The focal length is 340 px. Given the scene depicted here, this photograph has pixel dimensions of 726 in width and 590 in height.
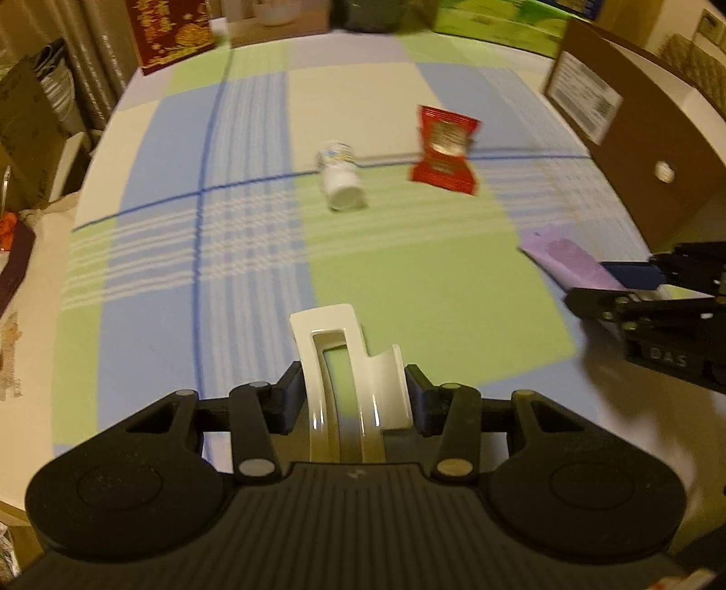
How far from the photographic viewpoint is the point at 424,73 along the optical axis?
30.9 cm

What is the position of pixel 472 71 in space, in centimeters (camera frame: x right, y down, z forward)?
(13.8, -25.9, 32.3)

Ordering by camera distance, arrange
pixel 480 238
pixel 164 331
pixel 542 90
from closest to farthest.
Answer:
pixel 164 331, pixel 480 238, pixel 542 90

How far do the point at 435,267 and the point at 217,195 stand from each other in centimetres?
15.7

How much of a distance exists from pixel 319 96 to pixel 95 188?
0.222 metres

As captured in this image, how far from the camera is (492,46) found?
1.223 feet

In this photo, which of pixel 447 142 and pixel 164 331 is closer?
pixel 164 331

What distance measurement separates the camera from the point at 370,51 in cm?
32.9

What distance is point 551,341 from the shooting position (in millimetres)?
178

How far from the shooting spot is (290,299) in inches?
7.36

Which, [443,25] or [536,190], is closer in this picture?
[536,190]

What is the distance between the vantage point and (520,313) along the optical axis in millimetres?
187

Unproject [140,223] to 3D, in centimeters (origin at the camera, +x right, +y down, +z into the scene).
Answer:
(-15.7, -4.8, 20.8)

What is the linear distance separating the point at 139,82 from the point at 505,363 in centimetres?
48.3

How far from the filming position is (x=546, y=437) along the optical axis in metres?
0.064

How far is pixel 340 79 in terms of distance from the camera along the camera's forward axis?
0.966 feet

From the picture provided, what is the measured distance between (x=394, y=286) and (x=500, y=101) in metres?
0.258

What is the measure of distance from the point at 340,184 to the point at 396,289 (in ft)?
0.240

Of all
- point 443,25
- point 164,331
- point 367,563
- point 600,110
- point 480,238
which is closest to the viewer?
point 367,563

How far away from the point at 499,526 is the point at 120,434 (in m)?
0.082

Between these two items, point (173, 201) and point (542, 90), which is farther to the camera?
point (542, 90)

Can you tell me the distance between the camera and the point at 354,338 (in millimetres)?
147

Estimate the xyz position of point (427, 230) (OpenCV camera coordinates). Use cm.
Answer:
(4.6, -3.9, 21.3)
